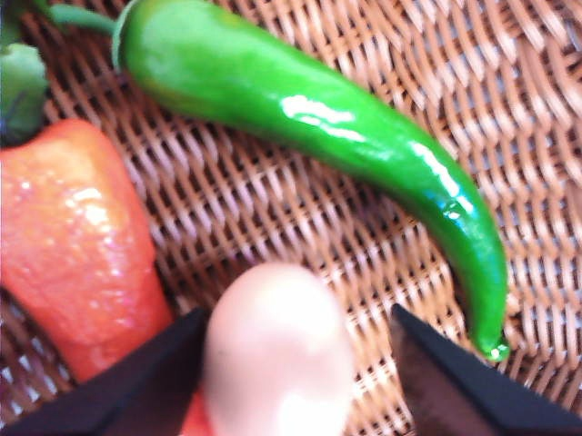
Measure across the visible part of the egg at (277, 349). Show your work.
Actual size ≈ 4.1 cm
Opposite edges: (205, 349), (351, 349)
Size in pixels = 351 - 205 = 146 px
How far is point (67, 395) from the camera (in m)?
0.077
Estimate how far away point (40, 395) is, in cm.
12.0
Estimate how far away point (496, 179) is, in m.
0.138
